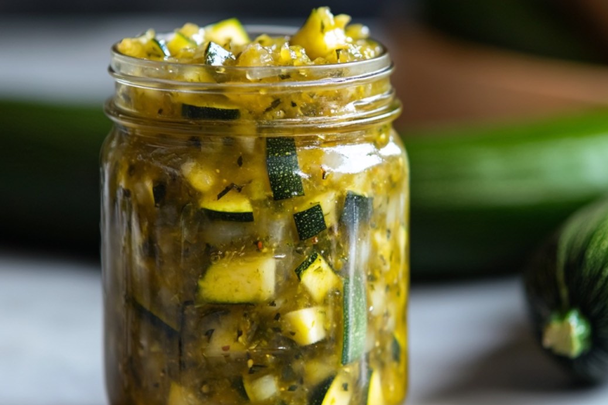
Input: Check which is bigger: the green zucchini cube seen at [283, 168] or the jar rim seen at [245, 73]. Format: JSON
Output: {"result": "jar rim"}
Input: Do you know how wide the green zucchini cube seen at [283, 168] is, in mm? Format: JSON
Output: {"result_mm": 8}
Input: How wide should I open the fingers to get around the diced zucchini seen at [354, 319], in mm? Format: JSON
Output: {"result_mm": 6}
Input: What's the zucchini stem end's width, in mm? Format: JSON
Output: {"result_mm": 15}
Input: What is the real-world size of the diced zucchini seen at [354, 319] at its longest, in mm? Format: JSON
Output: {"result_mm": 23}
Input: length the relish heaped above jar rim seen at [256, 76] please
Use mm. Format: JSON
Output: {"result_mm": 69}
